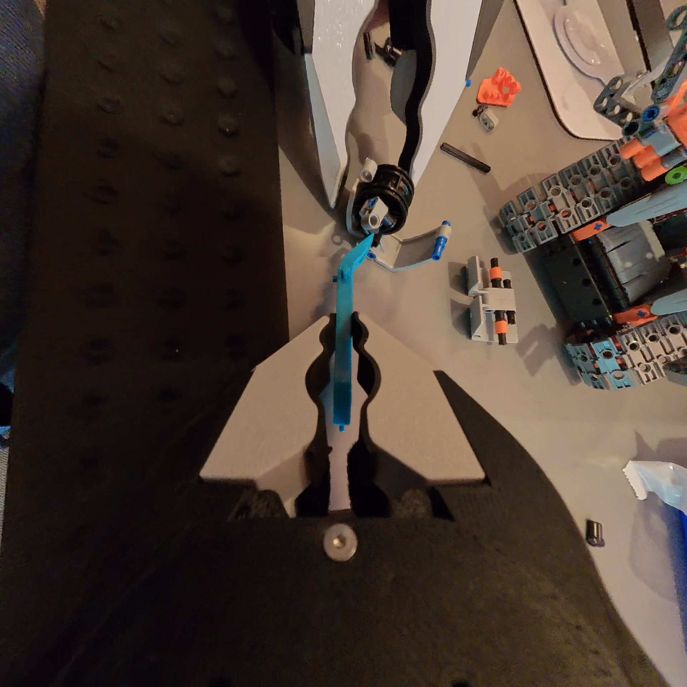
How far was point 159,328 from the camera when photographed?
11.6 cm

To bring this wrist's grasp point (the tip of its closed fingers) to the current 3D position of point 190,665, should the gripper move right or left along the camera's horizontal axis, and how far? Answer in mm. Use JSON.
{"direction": "left", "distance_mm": 20}

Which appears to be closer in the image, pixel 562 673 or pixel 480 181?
pixel 562 673

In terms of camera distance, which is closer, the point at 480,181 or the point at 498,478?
the point at 498,478

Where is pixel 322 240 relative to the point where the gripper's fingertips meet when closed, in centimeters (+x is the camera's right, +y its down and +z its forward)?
(-1.3, -4.7, 2.0)

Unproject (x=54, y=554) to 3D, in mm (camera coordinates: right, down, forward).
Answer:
(-95, 70, 95)

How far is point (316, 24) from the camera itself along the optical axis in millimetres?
117

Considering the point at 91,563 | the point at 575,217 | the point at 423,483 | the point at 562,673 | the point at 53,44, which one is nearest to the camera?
the point at 562,673

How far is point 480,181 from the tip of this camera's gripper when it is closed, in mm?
178

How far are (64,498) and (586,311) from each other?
30.9cm

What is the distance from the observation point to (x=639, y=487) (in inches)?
9.18

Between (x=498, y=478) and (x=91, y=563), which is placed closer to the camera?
(x=498, y=478)

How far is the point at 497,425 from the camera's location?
7.6 centimetres

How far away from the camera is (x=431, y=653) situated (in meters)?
0.04

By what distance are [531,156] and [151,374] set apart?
34.2cm

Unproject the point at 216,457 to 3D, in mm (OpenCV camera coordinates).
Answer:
(-30, 27, 67)

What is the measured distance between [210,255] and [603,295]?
25.6cm

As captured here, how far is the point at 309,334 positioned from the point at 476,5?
6.36 inches

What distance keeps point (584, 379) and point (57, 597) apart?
314 mm

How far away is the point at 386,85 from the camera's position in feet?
0.70

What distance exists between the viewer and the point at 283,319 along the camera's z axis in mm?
141

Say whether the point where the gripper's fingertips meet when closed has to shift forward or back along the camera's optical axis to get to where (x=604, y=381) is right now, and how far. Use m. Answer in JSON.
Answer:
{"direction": "forward", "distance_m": 0.055}

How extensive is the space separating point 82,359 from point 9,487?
45mm

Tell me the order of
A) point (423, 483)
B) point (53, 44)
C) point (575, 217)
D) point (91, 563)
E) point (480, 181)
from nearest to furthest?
point (423, 483), point (91, 563), point (53, 44), point (575, 217), point (480, 181)

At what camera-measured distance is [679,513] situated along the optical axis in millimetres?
248

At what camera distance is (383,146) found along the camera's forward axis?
0.20 meters

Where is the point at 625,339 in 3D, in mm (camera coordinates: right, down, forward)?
(190, -3, 194)
